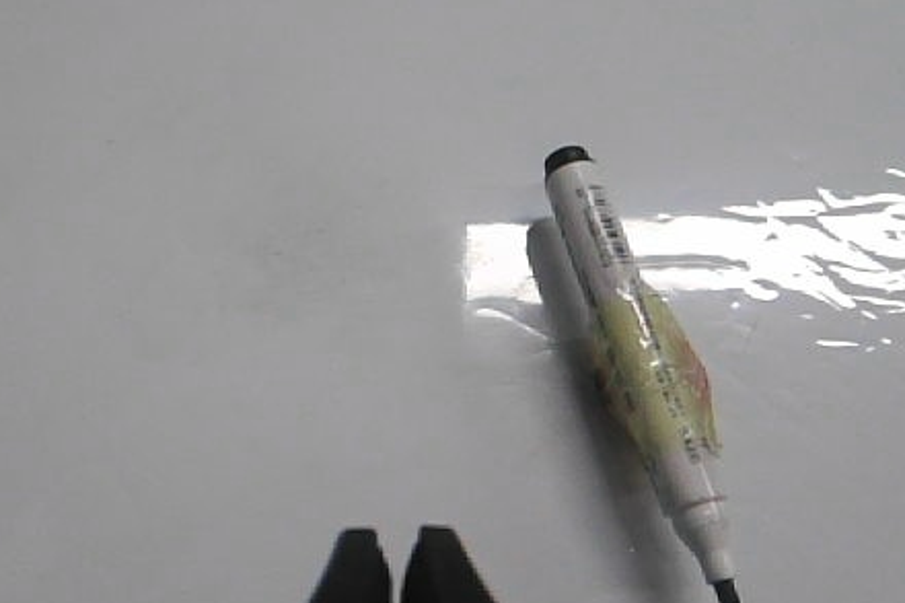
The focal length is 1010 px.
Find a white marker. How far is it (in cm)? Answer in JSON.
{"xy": [642, 377], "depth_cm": 26.2}
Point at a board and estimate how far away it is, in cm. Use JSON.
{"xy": [48, 272], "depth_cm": 30.1}
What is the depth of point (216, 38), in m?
0.339
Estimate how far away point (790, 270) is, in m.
0.304
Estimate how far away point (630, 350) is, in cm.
26.5
